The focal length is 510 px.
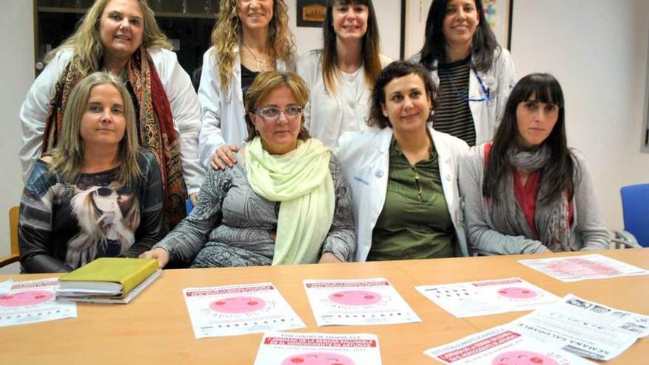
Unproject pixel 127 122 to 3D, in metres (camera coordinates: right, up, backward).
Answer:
(-0.78, 0.24, -2.03)

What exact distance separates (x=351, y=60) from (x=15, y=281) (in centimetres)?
172

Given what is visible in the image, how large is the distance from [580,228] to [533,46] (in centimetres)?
236

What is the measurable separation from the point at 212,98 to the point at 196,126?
162mm

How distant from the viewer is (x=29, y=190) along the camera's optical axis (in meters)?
1.88

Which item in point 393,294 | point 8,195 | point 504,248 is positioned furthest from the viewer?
point 8,195

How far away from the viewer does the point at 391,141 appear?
2.20 metres

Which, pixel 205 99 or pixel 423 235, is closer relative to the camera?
pixel 423 235

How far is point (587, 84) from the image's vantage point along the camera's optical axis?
424cm

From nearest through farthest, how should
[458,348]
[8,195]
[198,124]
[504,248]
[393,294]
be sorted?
[458,348] < [393,294] < [504,248] < [198,124] < [8,195]

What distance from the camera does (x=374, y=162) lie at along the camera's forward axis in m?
2.18

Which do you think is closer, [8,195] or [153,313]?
[153,313]

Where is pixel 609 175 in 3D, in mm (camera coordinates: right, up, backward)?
(2439, 57, -4391)

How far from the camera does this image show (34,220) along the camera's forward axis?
1.87 metres

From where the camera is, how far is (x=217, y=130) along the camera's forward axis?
2504 mm

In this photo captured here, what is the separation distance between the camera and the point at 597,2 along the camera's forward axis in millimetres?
4152

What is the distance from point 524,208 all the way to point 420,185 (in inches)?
17.2

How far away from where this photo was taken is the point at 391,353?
3.60ft

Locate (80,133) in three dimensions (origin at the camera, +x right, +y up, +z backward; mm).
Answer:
(-927, 185, -1945)

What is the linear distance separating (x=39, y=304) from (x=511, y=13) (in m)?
3.74

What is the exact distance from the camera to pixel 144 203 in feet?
6.71

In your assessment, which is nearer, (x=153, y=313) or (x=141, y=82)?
(x=153, y=313)

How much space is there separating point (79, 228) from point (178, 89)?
0.88m
